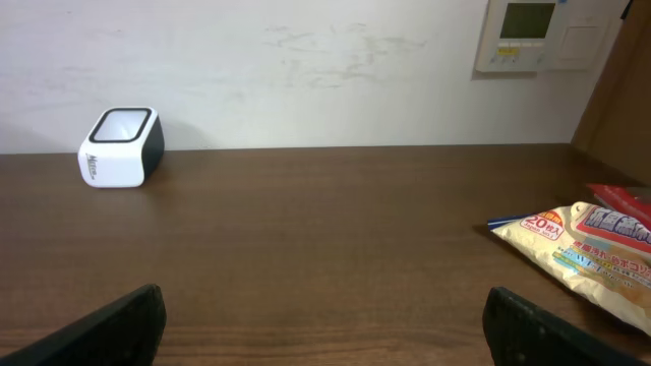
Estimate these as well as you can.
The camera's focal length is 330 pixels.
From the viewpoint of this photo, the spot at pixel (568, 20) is 21.9in away.
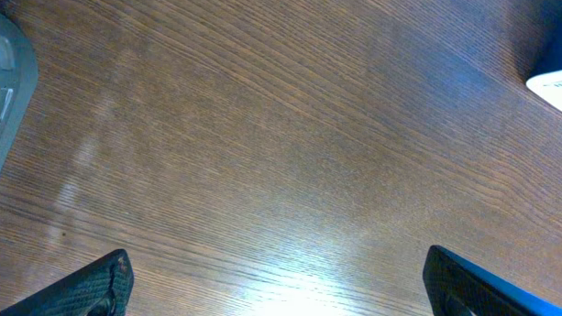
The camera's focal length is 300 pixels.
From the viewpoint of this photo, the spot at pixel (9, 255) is 9.1in away.
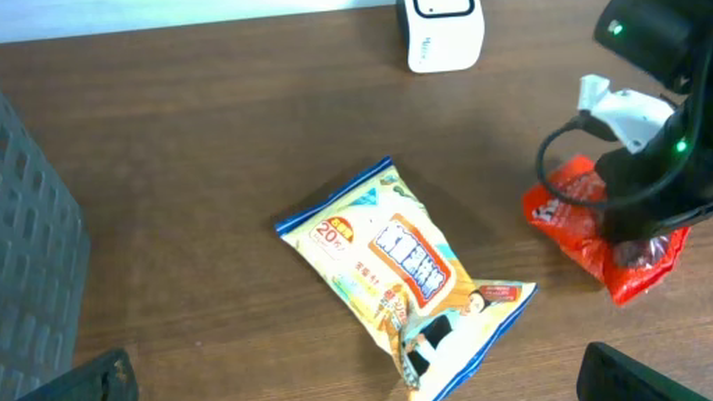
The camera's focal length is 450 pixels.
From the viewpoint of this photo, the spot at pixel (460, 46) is 21.3in away.
